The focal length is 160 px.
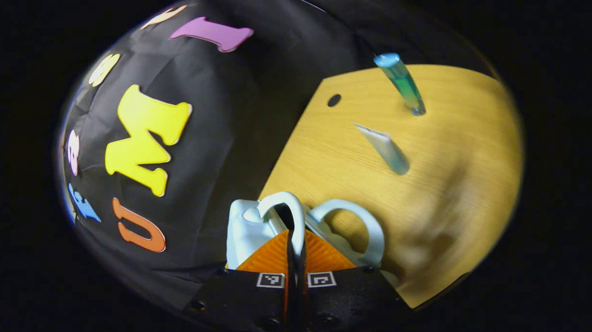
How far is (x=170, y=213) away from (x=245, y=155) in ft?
1.35

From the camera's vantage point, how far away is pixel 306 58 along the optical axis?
48.1 centimetres

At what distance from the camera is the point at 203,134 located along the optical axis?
42.9cm

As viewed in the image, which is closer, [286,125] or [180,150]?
[180,150]

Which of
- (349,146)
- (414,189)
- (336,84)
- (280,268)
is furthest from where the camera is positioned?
(336,84)

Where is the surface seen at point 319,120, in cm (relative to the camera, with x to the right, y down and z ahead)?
(7.8, -17.5, 49.2)

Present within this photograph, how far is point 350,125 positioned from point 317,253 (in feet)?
1.21

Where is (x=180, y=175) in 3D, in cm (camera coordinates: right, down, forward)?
(-39.5, 3.9, 42.0)

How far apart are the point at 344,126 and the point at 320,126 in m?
0.10

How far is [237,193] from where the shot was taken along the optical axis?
53.8cm

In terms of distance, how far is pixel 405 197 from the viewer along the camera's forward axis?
204 millimetres

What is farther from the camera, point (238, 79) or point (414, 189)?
point (238, 79)

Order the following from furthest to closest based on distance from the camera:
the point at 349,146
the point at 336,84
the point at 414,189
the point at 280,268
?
1. the point at 336,84
2. the point at 349,146
3. the point at 414,189
4. the point at 280,268

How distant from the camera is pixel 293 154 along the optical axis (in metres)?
0.53

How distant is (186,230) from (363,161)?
0.69m

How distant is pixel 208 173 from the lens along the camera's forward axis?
46.9 cm

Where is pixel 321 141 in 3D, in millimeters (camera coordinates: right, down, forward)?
(75, -81, 446)

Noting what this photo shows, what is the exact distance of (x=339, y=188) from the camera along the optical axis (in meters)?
0.32

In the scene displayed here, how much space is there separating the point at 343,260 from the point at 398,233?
0.18 metres

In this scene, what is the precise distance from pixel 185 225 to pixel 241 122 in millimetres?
515

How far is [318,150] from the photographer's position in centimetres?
43.9

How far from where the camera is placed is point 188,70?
1.039ft

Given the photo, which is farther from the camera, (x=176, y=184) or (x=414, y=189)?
(x=176, y=184)
